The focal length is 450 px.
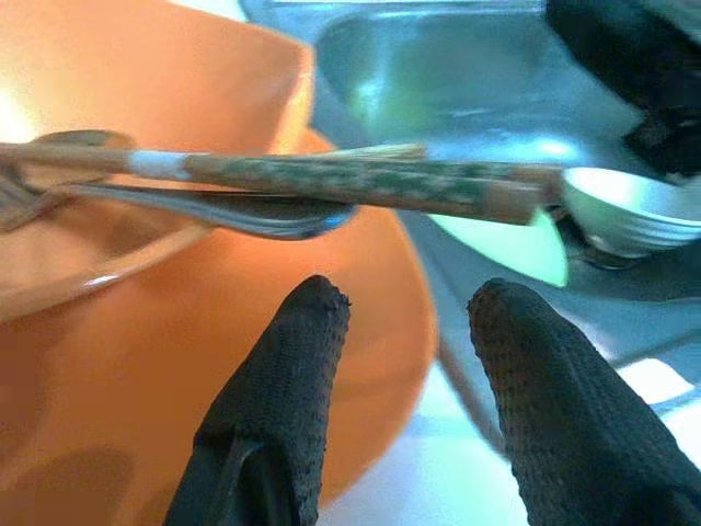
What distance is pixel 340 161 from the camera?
0.088 meters

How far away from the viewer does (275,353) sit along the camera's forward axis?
0.231 ft

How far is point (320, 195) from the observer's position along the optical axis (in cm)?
8.8

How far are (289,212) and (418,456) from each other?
89 mm

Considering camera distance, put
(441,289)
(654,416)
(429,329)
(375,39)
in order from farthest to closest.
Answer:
(375,39) > (441,289) > (429,329) > (654,416)

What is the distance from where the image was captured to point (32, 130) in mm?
185

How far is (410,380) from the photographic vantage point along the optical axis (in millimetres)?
134

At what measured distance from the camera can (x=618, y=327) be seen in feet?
0.608

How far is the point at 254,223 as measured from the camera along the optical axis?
0.095 m

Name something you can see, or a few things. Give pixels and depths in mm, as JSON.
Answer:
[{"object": "chopsticks", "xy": [328, 182], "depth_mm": 86}]

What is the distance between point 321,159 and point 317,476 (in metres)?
0.059

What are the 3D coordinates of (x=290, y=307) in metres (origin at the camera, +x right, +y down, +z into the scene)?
(-0.013, 0.008, 0.086)

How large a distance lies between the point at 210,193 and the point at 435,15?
1.419ft

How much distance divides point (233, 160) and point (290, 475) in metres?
0.065

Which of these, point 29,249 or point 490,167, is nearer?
point 490,167

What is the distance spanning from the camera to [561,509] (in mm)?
62

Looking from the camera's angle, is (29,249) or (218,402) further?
(29,249)

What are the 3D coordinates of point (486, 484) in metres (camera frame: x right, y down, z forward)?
(0.040, 0.067, 0.137)
